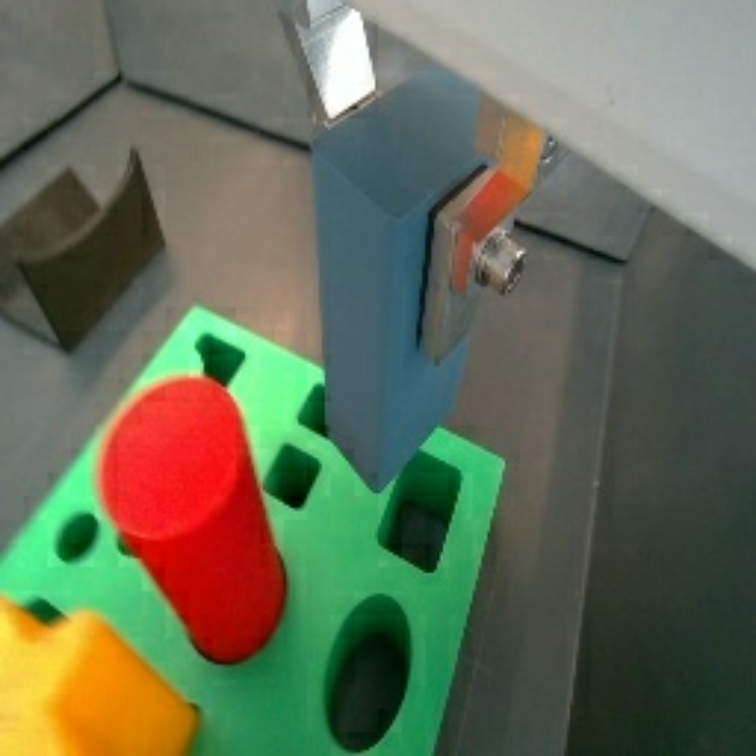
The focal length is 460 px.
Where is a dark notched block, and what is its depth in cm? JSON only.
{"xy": [66, 258], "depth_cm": 35.2}
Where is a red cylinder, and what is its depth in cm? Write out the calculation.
Position in the image: (178, 485)
Opposite edges: (124, 543), (260, 505)
Apparent span = sqrt((260 - 124)^2 + (543 - 505)^2) = 141 px
Real span: about 4.6 cm
Depth = focal length * real span / apparent span = 460 * 4.6 / 141 = 15.0 cm
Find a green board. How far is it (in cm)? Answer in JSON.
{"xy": [361, 571], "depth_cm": 24.1}
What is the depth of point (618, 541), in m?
0.277
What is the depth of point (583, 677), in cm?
25.7
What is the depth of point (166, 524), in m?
0.145
